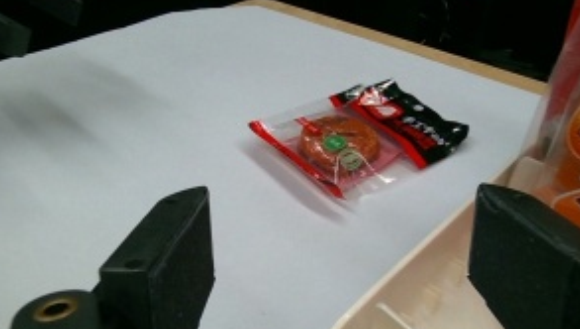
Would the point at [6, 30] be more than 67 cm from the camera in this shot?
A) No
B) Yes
A
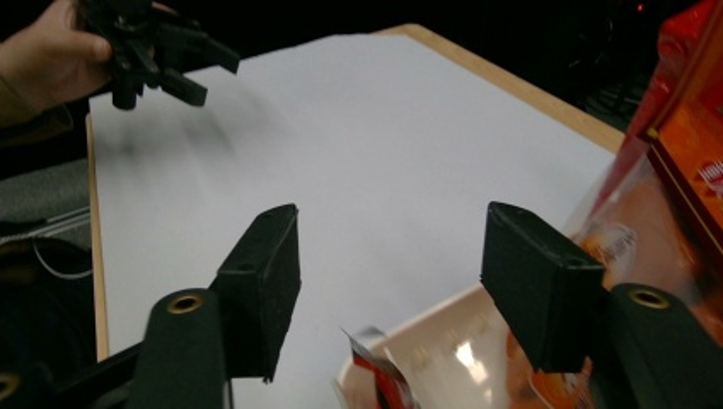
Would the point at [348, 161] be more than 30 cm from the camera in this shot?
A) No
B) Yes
B
